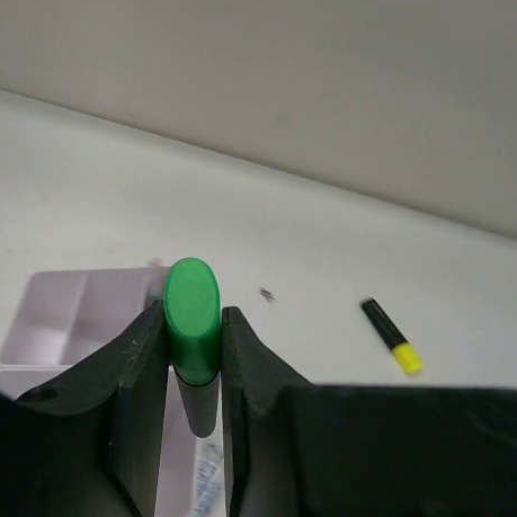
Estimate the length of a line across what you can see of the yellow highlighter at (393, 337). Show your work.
Real size ≈ 10.4 cm
Edge pixels: (367, 299), (417, 372)
Size in pixels = √((417 − 367)² + (372 − 299)²) = 88 px
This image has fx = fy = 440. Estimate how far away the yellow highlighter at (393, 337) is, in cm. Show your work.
Distance from the camera = focal length × real size ÷ size in pixels = 440 × 10.4 ÷ 88 = 52.0 cm
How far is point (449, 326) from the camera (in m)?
0.60
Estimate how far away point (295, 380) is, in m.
0.08
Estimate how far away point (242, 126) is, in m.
0.67
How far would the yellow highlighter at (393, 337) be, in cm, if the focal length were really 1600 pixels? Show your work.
Distance from the camera = focal length × real size ÷ size in pixels = 1600 × 10.4 ÷ 88 = 189.1 cm
